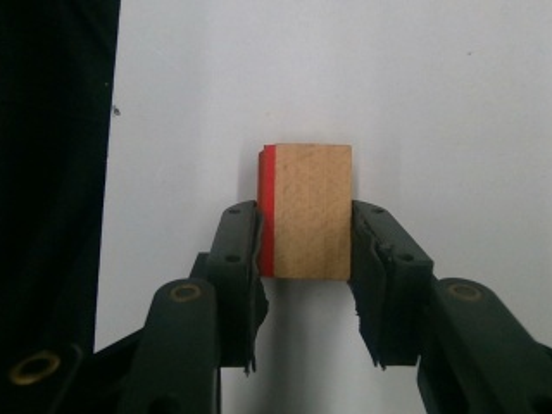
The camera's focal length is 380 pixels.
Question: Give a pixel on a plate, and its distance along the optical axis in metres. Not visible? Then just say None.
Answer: None

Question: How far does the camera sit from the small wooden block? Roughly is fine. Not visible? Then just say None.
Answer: 0.08 metres.

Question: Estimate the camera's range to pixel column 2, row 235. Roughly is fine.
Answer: 0.13 metres.

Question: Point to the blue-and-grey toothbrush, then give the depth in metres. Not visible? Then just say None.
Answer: None

